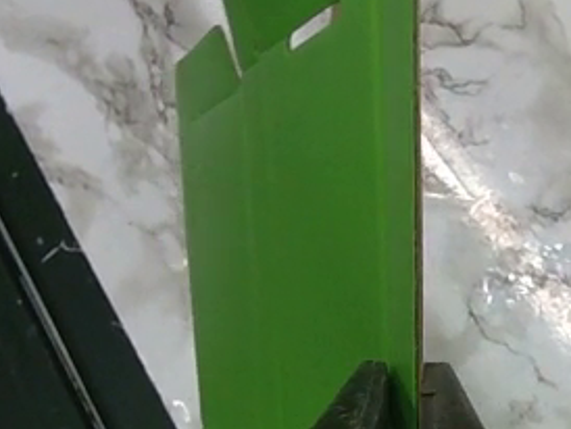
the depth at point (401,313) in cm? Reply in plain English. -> Depth: 14.4 cm.
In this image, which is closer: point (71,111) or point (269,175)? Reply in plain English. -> I'd say point (269,175).
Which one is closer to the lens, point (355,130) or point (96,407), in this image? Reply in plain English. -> Looks like point (355,130).
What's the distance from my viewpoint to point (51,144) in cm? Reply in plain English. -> I'd say 47.0 cm.
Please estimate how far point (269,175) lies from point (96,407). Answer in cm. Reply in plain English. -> Approximately 24.6 cm.
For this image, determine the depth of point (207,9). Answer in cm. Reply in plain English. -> 46.6 cm from the camera.
